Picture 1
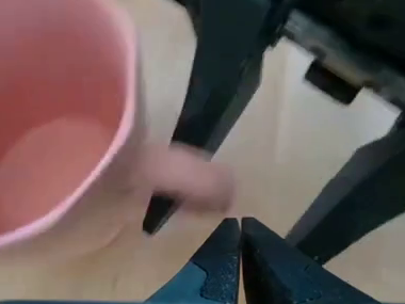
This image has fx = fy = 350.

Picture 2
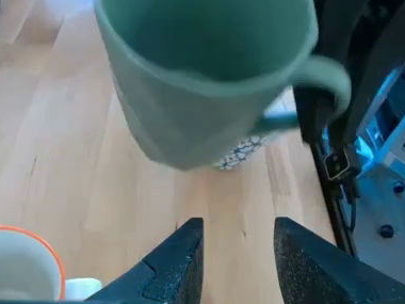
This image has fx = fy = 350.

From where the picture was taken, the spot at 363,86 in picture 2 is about 16.7 centimeters away.
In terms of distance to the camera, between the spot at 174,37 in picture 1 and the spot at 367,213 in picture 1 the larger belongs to the spot at 174,37 in picture 1.
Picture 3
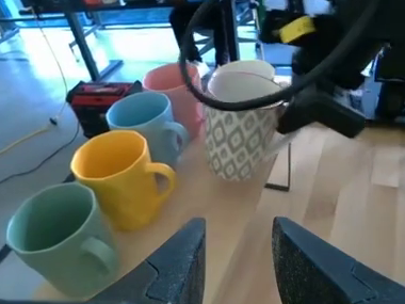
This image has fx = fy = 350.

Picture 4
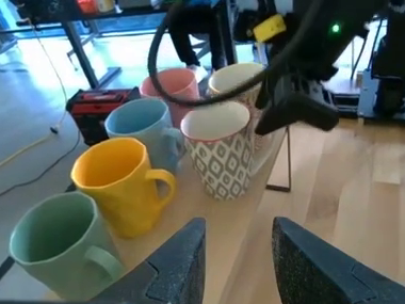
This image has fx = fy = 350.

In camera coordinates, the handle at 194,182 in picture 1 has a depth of 10.3 centimeters.
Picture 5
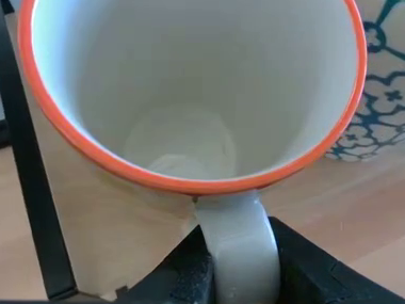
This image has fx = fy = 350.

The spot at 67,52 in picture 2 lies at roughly 51.2 centimeters from the camera.
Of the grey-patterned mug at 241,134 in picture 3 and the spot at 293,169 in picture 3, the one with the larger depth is the spot at 293,169 in picture 3.
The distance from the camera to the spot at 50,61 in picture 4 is 413.5 centimeters.
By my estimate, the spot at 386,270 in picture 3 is 48.5 centimeters from the camera.
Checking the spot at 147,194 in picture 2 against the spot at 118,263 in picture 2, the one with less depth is the spot at 118,263 in picture 2.
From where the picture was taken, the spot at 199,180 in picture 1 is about 10.4 centimeters away.
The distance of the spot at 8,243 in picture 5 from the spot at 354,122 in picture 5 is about 30.7 centimeters.
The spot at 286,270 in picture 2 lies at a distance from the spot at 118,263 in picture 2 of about 28.9 centimeters.
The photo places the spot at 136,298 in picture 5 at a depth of 5.7 centimeters.
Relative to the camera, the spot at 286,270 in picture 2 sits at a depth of 9.0 centimeters.
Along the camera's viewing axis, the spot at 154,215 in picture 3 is 43.5 centimeters out.
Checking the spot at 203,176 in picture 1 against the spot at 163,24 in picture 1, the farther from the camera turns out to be the spot at 163,24 in picture 1.
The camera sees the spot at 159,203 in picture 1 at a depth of 10.8 centimeters.
